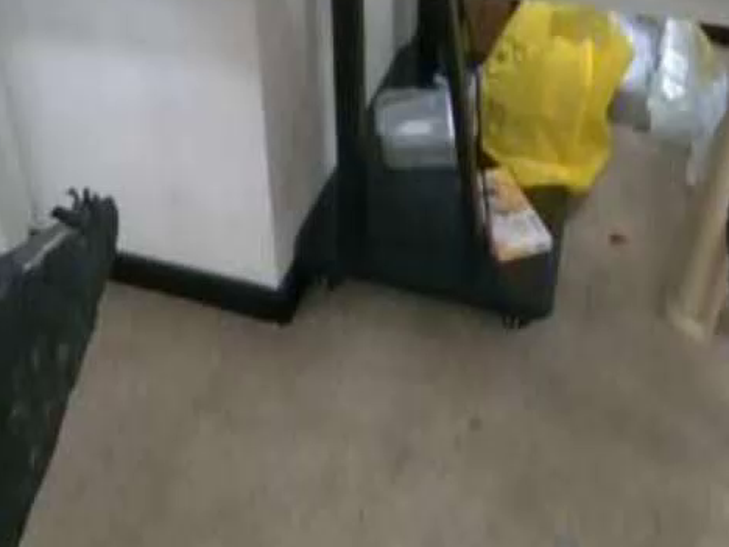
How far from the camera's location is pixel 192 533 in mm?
1026

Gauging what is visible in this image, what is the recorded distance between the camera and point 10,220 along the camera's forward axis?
1359 millimetres

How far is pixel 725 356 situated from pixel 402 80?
705mm

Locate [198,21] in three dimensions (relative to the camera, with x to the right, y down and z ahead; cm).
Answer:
(-24.9, -28.6, 112.4)

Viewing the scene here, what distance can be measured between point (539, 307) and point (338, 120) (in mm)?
419

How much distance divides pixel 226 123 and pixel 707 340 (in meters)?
0.83

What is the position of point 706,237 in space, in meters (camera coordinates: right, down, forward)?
(0.563, -0.046, 1.236)

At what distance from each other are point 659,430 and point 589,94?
531 mm

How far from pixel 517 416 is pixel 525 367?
0.09m

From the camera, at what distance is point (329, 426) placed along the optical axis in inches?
44.73

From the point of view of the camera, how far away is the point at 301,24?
48.22 inches

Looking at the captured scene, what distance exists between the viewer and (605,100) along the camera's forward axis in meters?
1.45

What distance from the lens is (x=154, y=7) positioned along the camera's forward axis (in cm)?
113.3

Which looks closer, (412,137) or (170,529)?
(170,529)

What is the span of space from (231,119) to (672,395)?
0.76m

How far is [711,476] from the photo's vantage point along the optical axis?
3.524 ft

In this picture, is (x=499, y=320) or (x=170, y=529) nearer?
(x=170, y=529)

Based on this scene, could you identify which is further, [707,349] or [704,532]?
[707,349]

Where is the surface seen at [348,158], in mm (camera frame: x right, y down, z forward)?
(-29, -156, 1339)

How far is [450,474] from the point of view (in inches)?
42.53

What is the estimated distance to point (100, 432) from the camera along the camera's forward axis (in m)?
1.14
